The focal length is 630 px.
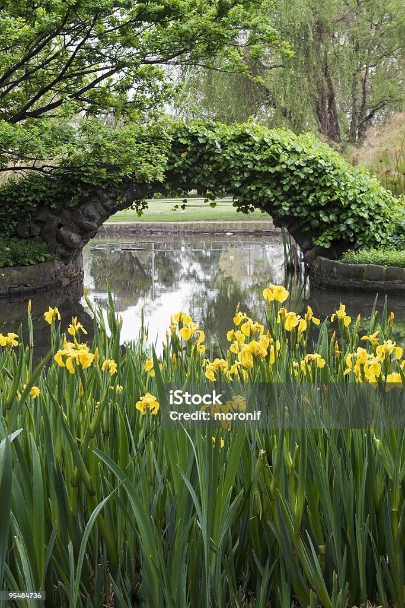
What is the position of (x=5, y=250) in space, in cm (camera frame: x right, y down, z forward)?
(-329, -89, 1048)

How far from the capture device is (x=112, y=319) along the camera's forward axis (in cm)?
204

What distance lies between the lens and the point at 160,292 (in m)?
10.1

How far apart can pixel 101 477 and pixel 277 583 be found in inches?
16.8

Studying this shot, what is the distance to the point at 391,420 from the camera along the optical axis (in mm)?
1377

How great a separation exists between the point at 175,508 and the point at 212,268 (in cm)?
1233

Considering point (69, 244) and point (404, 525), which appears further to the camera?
point (69, 244)

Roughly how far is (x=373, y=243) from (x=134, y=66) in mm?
4779

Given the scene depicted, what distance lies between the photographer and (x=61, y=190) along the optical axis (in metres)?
11.2

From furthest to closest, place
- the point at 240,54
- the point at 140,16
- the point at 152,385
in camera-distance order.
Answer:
the point at 240,54
the point at 140,16
the point at 152,385

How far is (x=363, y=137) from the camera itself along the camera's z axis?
25062 mm

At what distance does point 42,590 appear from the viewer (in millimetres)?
1194

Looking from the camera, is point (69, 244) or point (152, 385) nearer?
point (152, 385)

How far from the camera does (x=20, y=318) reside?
25.4 feet

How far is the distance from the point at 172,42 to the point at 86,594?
829cm

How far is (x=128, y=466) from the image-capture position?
1294 mm

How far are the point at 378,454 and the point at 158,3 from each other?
298 inches

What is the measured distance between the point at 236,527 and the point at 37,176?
419 inches

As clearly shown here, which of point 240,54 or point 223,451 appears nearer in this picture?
point 223,451

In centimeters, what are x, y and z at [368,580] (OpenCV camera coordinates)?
(36, 59, 136)

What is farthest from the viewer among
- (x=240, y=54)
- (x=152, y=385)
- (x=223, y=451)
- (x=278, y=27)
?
(x=278, y=27)

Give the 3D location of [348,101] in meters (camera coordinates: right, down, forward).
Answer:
(6.52, -9.01, 28.02)

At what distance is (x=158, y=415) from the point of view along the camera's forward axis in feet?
4.99
